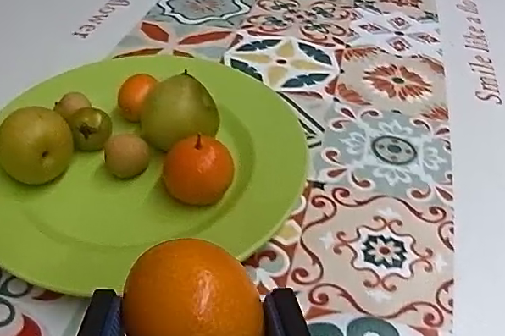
the smaller orange at pixel <196, 171> aperture needed: 0.04 m
the green plate depth value: 0.29 m
